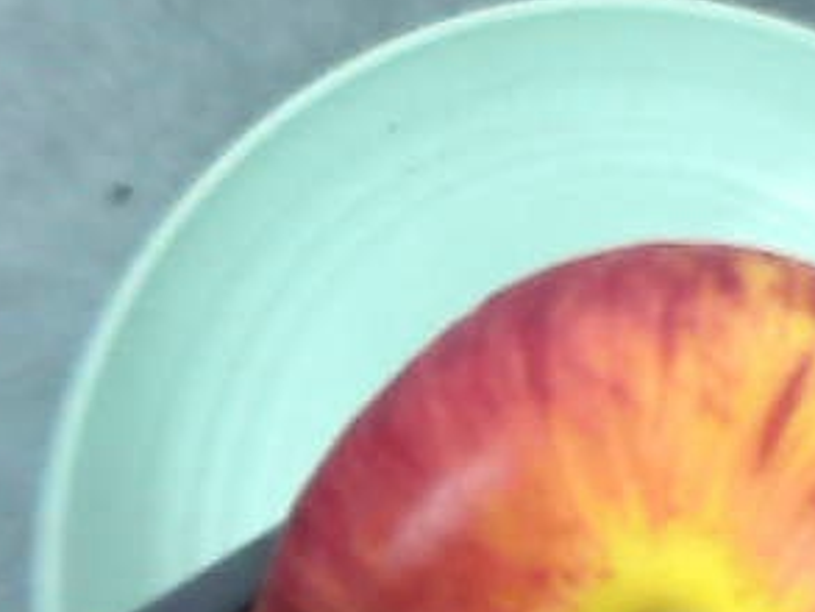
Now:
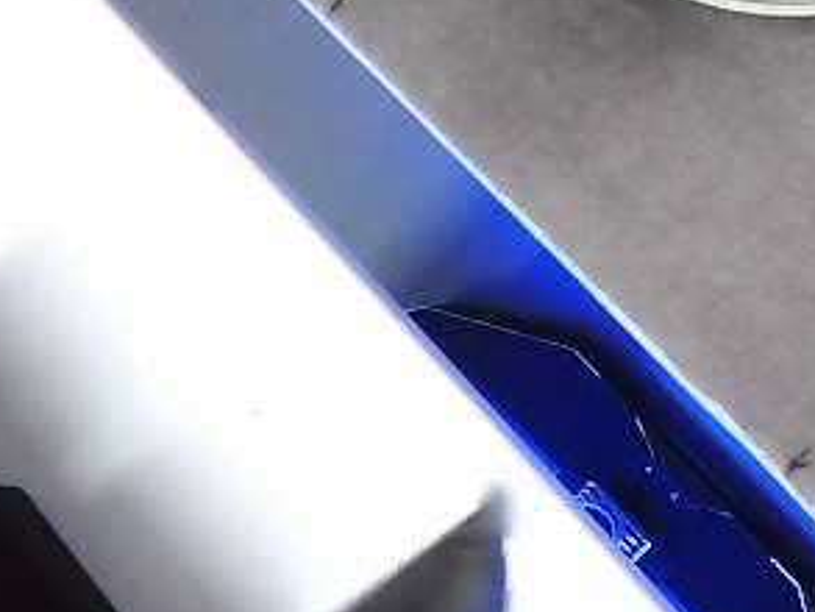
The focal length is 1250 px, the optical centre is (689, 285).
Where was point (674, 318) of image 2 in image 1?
out of view
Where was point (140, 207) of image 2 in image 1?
out of view
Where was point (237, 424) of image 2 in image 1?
out of view
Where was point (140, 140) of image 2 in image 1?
out of view
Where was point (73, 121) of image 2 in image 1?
out of view
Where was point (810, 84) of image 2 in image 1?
out of view
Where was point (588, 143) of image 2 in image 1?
out of view
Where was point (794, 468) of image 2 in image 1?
out of view
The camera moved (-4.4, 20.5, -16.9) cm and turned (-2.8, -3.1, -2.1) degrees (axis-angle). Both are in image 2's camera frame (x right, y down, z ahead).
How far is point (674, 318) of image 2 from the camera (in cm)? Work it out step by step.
In image 1: out of view, so can't triangulate
Estimated depth: about 39.2 cm
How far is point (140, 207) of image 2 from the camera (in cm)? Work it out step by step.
In image 1: out of view, so can't triangulate
Estimated depth: about 41.9 cm
